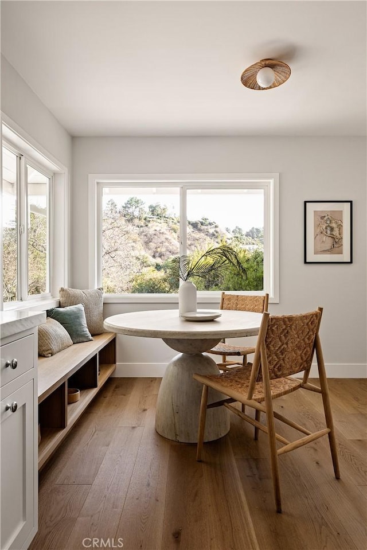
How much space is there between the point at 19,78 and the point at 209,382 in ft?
7.90

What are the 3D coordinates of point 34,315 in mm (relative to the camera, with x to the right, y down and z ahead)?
(-557, 152, 1384)

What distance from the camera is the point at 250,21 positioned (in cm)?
203

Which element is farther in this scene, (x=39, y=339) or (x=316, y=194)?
(x=316, y=194)

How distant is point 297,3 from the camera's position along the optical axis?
1.91m

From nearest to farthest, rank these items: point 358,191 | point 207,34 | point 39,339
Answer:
point 207,34
point 39,339
point 358,191

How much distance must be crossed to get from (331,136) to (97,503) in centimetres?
378

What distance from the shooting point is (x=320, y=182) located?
12.5 feet

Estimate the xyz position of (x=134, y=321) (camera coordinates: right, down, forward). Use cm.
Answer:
(-31, 29, 232)

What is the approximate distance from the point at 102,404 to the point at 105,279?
4.61 feet

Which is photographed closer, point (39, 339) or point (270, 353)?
point (270, 353)

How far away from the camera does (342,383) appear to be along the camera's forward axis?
361 centimetres

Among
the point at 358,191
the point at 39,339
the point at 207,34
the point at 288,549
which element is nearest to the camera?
the point at 288,549

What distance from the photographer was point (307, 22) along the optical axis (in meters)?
2.04

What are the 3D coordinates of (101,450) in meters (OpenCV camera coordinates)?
(-0.49, 1.05, 2.22)

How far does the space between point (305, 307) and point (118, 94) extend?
2.68 meters

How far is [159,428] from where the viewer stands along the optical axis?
2.43 meters

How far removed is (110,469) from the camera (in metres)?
2.00

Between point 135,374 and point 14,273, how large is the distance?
5.35ft

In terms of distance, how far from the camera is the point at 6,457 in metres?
1.20

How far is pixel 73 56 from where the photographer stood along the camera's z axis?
2.36m

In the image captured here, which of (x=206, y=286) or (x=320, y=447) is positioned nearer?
(x=320, y=447)

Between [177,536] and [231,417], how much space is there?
1.31m
